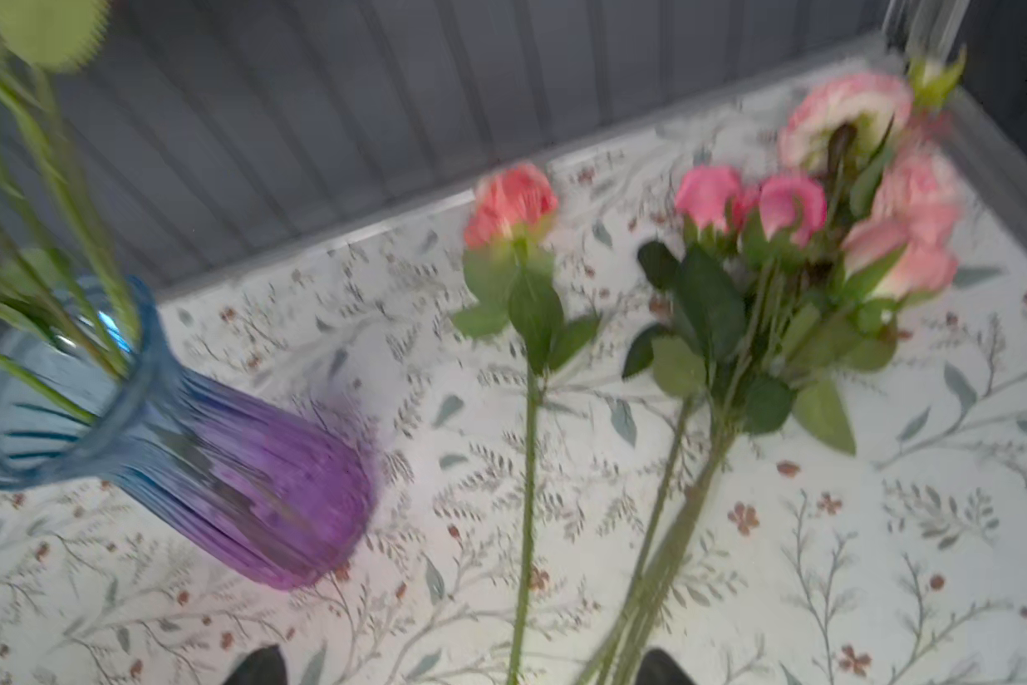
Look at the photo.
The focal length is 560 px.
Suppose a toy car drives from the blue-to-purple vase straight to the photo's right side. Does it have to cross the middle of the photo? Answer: yes
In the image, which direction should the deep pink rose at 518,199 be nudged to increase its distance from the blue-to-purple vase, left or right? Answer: right
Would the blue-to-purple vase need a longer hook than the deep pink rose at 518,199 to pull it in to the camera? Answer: no
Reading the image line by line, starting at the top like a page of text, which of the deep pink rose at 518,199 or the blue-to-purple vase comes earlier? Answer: the deep pink rose
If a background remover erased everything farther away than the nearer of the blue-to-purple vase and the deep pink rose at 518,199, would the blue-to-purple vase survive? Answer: yes
